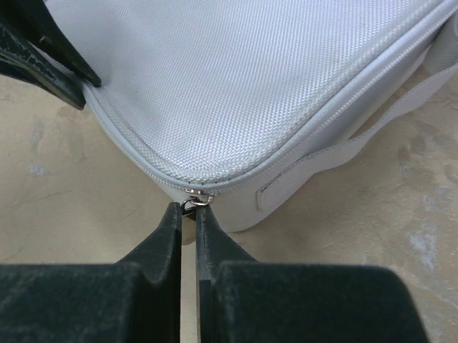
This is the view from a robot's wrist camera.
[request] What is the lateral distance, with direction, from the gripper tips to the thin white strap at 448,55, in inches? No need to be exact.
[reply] 7 inches right
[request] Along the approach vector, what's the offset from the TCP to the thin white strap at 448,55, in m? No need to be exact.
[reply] 0.11 meters
